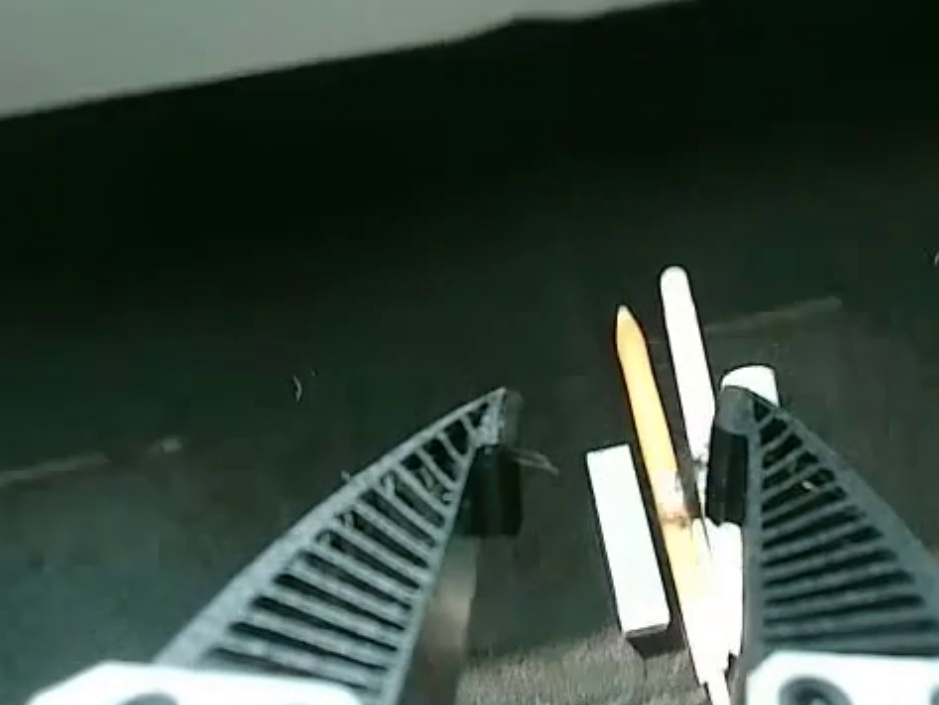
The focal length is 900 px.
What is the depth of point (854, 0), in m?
0.407
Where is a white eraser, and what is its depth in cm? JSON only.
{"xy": [622, 545], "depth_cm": 30.3}
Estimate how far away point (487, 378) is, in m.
0.334
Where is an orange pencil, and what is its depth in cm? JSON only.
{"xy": [650, 429], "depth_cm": 32.0}
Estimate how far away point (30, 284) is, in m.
0.365
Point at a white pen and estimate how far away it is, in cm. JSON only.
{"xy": [689, 362], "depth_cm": 33.0}
